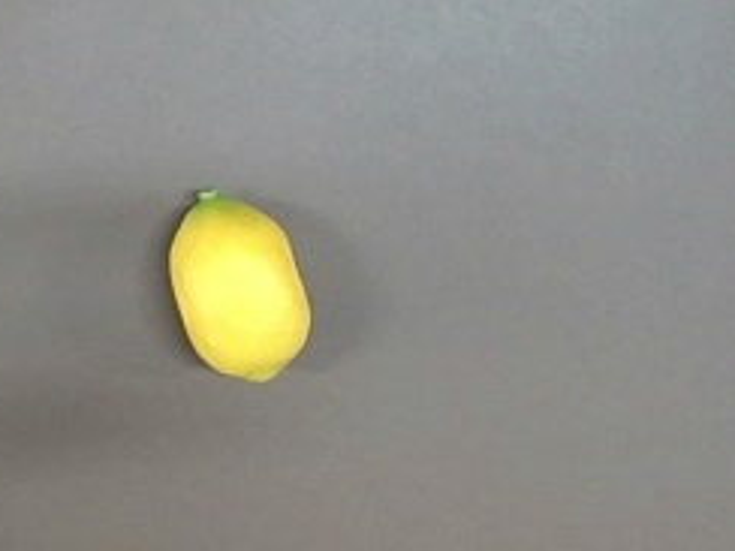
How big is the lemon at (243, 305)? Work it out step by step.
Physical size: about 9.3 cm
Opposite edges: (205, 191), (267, 377)
Apparent size = sqrt((267 - 205)^2 + (377 - 191)^2) = 196 px
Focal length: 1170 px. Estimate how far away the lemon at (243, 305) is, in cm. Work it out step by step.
Distance = focal length * physical size / apparent size = 1170 * 9.3 / 196 = 55.5 cm
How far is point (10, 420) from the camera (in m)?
0.599
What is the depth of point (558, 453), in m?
0.602
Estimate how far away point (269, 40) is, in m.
0.558
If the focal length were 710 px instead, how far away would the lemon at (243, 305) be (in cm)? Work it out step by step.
Distance = focal length * physical size / apparent size = 710 * 9.3 / 196 = 33.7 cm
